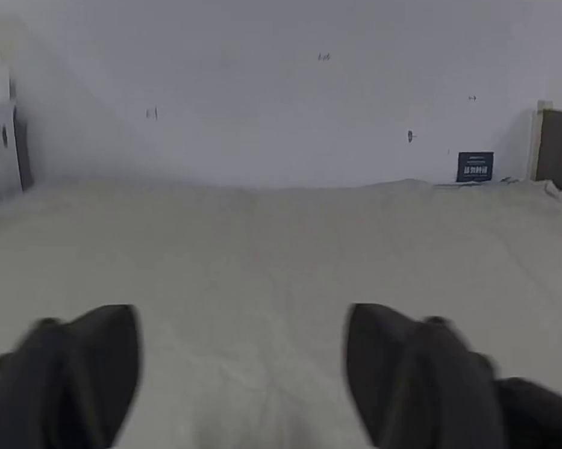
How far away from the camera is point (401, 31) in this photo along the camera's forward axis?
3.476ft

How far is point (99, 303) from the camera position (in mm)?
509

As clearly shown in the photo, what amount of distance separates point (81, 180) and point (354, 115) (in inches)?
41.79

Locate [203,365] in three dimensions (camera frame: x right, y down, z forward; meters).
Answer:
(-0.094, 0.186, 0.419)

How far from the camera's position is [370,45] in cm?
108.1

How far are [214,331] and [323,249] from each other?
331mm

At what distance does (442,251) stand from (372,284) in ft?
0.72

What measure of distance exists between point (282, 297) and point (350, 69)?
89.5cm

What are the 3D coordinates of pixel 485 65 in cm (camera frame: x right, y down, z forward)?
(83.0, -57.6, 110.1)

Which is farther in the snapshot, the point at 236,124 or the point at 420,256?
the point at 236,124

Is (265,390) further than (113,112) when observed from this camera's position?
No

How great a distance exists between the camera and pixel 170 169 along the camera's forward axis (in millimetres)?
1245

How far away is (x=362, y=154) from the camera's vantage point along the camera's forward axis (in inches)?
48.45

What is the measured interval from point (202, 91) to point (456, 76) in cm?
97.1

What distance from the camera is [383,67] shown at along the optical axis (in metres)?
1.11

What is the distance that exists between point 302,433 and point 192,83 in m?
1.14

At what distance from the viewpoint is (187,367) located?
41.3 centimetres

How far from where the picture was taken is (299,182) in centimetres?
126.6

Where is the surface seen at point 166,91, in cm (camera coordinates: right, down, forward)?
(-41.9, -48.4, 113.4)

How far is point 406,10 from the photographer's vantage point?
1028 millimetres

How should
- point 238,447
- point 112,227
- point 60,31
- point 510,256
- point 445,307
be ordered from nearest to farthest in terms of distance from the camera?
point 238,447 → point 445,307 → point 510,256 → point 112,227 → point 60,31

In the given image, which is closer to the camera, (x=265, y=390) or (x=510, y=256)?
(x=265, y=390)

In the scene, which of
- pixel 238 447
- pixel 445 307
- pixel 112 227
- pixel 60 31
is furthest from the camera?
pixel 60 31
